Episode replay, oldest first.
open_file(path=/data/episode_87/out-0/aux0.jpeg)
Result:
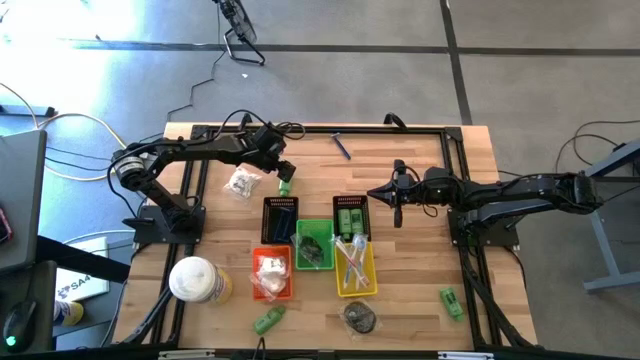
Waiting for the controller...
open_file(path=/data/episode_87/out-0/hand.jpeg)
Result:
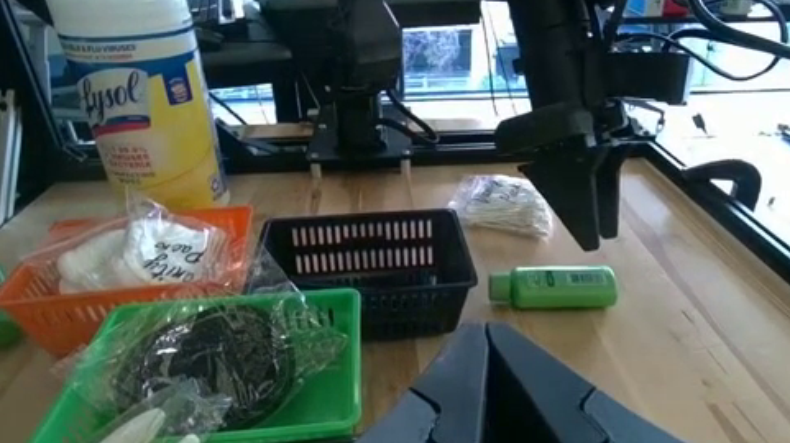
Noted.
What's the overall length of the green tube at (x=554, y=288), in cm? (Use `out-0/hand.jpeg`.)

Around 10.0 centimetres long.

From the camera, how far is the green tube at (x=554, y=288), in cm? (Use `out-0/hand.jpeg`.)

Estimated at 40.7 centimetres.

